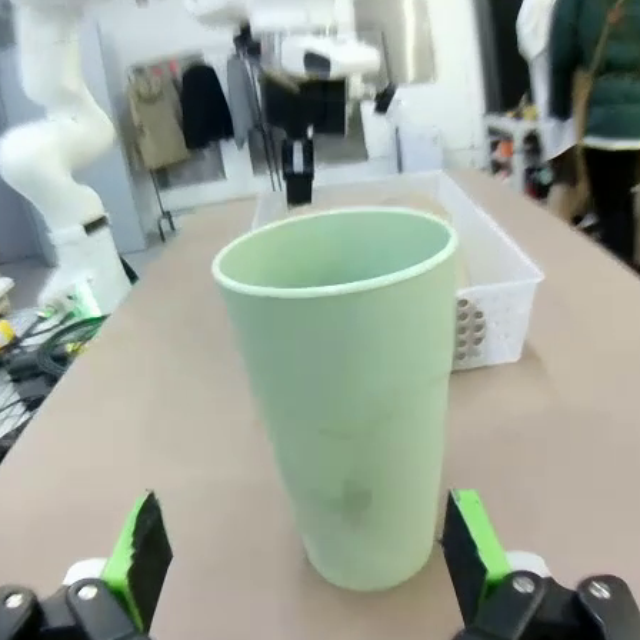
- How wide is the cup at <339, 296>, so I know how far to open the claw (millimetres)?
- 70 mm wide.
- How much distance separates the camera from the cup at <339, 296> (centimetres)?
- 14.0 cm from the camera.
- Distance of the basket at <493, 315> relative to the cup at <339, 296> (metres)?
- The distance is about 0.232 m.
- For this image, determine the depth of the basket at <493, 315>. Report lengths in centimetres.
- The camera is 33.8 cm from the basket at <493, 315>.
